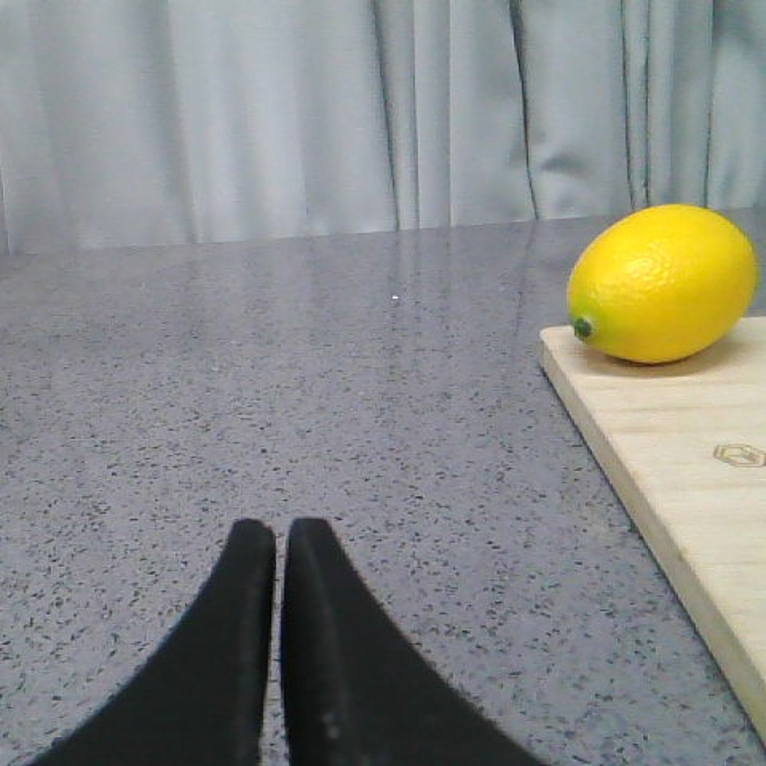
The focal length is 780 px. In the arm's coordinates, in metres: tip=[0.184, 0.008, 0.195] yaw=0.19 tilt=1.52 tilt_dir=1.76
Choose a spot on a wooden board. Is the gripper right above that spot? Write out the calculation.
Wooden board: pixel (710, 529)
Spot straight below the gripper: below the image
Error right in the image ≈ 0.129 m
Error up in the image ≈ 0.105 m
Image right, in the arm's axes = (cos(yaw), sin(yaw)) = (cos(0.19), sin(0.19)) = (0.982, 0.189)
Image up, in the arm's axes = (-sin(yaw), cos(yaw)) = (-0.189, 0.982)
Move = error right × image right + error up × image up = 0.129 × (0.982, 0.189) + 0.105 × (-0.189, 0.982) = (0.107, 0.127) m
Goal = tip + move = (0.184, 0.008) + (0.107, 0.127) = (0.291, 0.135) m
Distance to move = √(0.107² + 0.127²) = 0.166 m
Lined up (within 0.02 m)? 0.166 ≥ 0.02, so no
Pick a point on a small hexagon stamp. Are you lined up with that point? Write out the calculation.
Small hexagon stamp: pixel (738, 457)
Spot straight below the gripper: below the image
Error right in the image ≈ 0.158 m
Error up in the image ≈ 0.144 m
Image right, in the arm's axes = (cos(yaw), sin(yaw)) = (cos(0.19), sin(0.19)) = (0.982, 0.189)
Image up, in the arm's axes = (-sin(yaw), cos(yaw)) = (-0.189, 0.982)
Move = error right × image right + error up × image up = 0.158 × (0.982, 0.189) + 0.144 × (-0.189, 0.982) = (0.128, 0.171) m
Goal = tip + move = (0.184, 0.008) + (0.128, 0.171) = (0.312, 0.179) m
Distance to move = √(0.128² + 0.171²) = 0.214 m
Lined up (within 0.02 m)? 0.214 ≥ 0.02, so no
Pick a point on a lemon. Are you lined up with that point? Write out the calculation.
Lemon: pixel (659, 281)
Spot straight below the gripper: below the image
Error right in the image ≈ 0.157 m
Error up in the image ≈ 0.212 m
Image right, in the arm's axes = (cos(yaw), sin(yaw)) = (cos(0.19), sin(0.19)) = (0.982, 0.189)
Image up, in the arm's axes = (-sin(yaw), cos(yaw)) = (-0.189, 0.982)
Move = error right × image right + error up × image up = 0.157 × (0.982, 0.189) + 0.212 × (-0.189, 0.982) = (0.114, 0.238) m
Goal = tip + move = (0.184, 0.008) + (0.114, 0.238) = (0.298, 0.246) m
Distance to move = √(0.114² + 0.238²) = 0.264 m
Lined up (within 0.02 m)? 0.264 ≥ 0.02, so no
